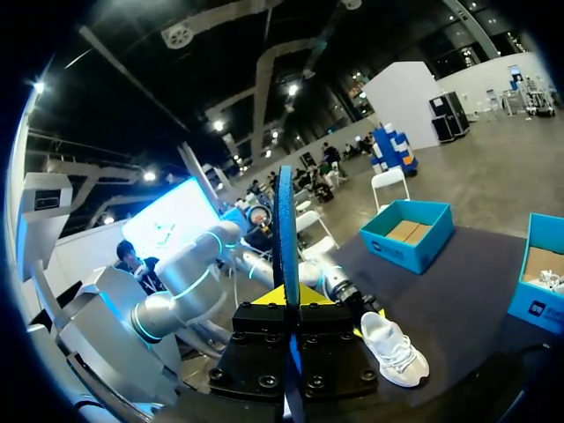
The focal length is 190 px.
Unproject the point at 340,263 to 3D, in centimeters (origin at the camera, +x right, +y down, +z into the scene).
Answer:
(25.2, 25.7, 96.8)

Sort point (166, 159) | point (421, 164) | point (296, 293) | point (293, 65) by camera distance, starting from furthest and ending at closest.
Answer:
point (166, 159), point (293, 65), point (421, 164), point (296, 293)

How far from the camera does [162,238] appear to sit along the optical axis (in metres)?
1.53

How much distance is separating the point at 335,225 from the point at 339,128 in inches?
193.96

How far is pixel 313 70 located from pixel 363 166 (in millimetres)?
4139

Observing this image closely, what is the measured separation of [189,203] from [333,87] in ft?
22.95

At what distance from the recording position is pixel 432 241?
1.849ft

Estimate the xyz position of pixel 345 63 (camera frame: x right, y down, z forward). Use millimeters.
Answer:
(1913, -5780, 5049)

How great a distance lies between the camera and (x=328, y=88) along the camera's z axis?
599.3 centimetres

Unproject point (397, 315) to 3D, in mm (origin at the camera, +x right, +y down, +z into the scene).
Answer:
(345, 331, 491)

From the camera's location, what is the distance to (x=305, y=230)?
13.478 feet

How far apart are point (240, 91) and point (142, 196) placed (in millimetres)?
4642

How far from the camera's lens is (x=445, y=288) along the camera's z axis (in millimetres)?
439

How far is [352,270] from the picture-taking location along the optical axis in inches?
34.20

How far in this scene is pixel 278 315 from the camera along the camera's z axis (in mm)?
80

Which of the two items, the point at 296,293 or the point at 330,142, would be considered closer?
the point at 296,293

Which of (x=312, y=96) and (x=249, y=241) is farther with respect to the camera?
(x=312, y=96)

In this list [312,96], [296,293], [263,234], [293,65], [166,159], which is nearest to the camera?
[296,293]

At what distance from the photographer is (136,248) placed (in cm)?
135.9

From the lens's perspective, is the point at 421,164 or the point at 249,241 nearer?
the point at 249,241

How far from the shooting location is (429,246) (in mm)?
562

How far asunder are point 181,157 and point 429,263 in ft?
22.29

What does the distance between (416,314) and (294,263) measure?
60.4 centimetres
